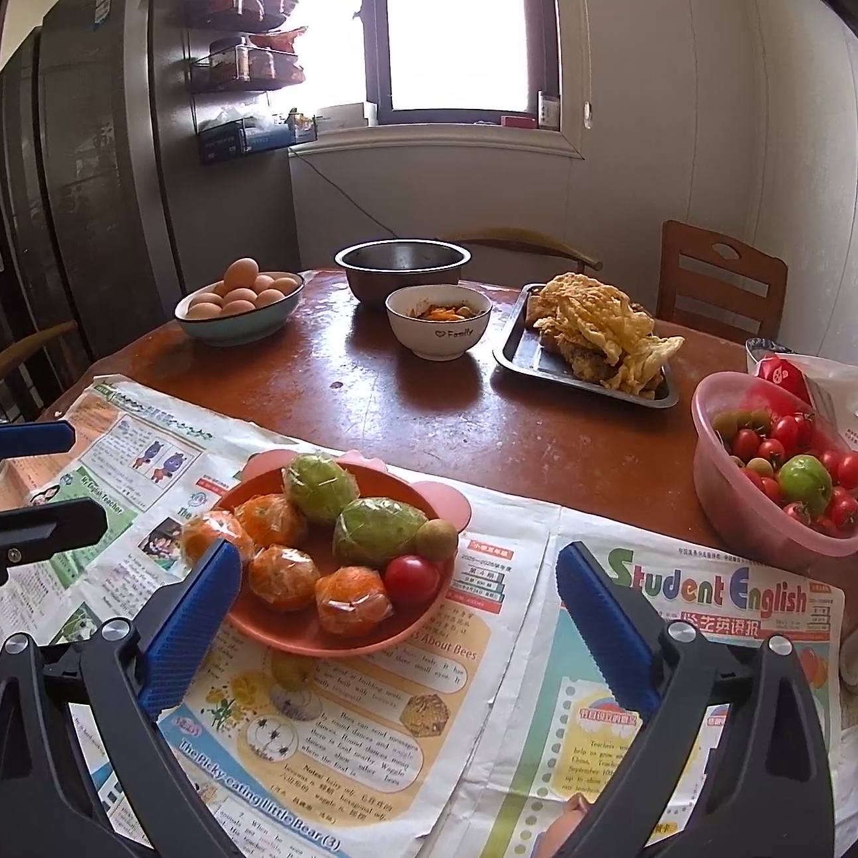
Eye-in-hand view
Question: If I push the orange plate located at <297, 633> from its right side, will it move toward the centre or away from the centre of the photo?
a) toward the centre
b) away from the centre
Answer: b

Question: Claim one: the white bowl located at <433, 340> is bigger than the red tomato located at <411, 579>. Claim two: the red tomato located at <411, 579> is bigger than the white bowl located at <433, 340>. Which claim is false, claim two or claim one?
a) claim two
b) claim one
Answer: a

